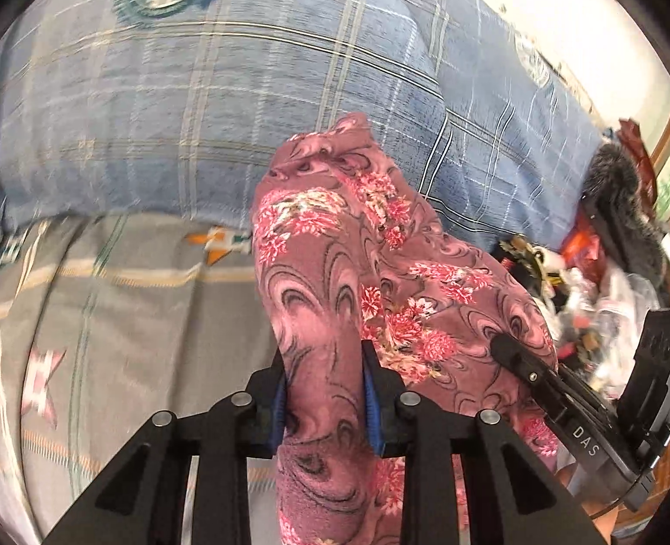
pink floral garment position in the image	(338, 264)
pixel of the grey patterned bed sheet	(120, 299)
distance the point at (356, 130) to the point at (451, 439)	0.195 m
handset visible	N
